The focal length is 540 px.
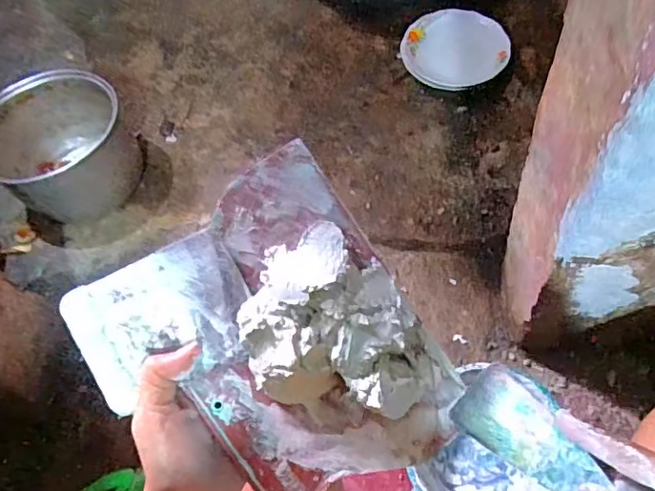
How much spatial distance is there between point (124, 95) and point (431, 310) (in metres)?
0.762

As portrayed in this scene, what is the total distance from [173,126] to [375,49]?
1.486ft

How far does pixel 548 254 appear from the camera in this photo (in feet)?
1.751

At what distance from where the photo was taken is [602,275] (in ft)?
1.721

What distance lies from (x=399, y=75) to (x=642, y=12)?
2.837ft

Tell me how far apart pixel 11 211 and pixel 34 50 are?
0.460 m

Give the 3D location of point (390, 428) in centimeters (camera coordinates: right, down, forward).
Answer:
(4.0, 11.6, 33.9)

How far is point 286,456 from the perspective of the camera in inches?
13.25

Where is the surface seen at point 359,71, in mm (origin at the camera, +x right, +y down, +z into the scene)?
(71, -365, 1150)

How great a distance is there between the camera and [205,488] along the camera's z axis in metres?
0.334

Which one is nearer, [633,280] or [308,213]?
[308,213]

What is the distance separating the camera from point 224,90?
3.848ft

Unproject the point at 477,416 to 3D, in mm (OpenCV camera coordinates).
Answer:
(98, 111, 342)

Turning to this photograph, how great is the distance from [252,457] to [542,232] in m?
0.361

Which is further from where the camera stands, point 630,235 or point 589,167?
point 630,235

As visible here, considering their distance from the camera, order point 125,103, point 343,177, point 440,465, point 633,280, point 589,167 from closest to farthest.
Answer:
1. point 589,167
2. point 633,280
3. point 440,465
4. point 343,177
5. point 125,103

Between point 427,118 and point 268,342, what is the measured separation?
830mm

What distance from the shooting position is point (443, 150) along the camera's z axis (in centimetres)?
101.3

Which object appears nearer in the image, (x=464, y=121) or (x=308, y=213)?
(x=308, y=213)

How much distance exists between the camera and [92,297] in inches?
13.47

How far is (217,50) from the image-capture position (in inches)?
48.98

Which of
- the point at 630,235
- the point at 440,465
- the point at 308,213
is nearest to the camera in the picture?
the point at 308,213

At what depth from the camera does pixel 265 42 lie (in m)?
1.244
